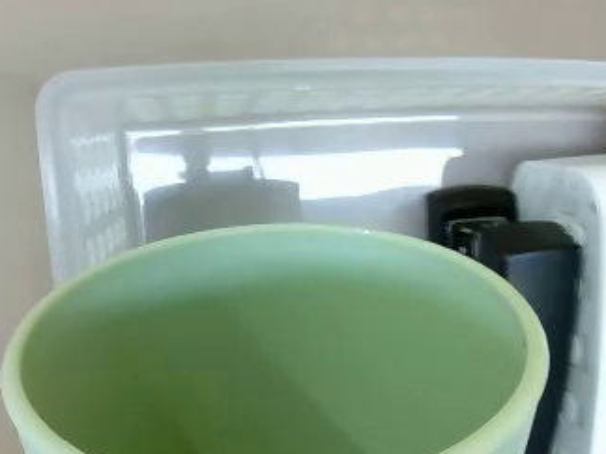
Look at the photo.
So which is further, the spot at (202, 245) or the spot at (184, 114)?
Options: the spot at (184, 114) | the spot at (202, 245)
the spot at (184, 114)
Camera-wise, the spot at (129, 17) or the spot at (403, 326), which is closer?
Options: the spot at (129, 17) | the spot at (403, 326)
the spot at (403, 326)
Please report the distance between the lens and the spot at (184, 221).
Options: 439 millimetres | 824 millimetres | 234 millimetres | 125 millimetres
234 millimetres
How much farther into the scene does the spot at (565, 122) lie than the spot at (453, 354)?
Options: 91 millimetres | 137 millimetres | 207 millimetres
137 millimetres
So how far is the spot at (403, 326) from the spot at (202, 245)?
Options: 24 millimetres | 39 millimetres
39 millimetres
